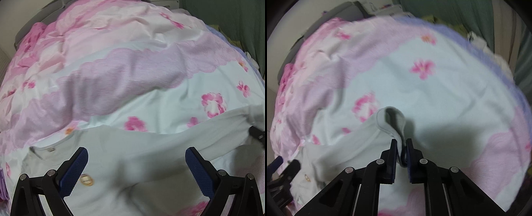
### How much distance separates the camera from the white garment located at (x=157, y=153)? Give it in centimeters. Tell me briefly.
20.4 cm or so.

### Looking at this photo, is point (x=60, y=178) farther from the camera than point (x=88, y=91)?
No

### Does point (x=218, y=79) appear closer to the camera than point (x=170, y=177) in this picture?
No

### I want to know how far point (x=126, y=157) is from the camera. Give it in centimeters. Tell me briefly.
Maybe 20.9 cm.

### I want to know how far point (x=37, y=136) is from the camera. Give it in centimeters. Tell me briefly.
Somewhere near 26.4 cm.

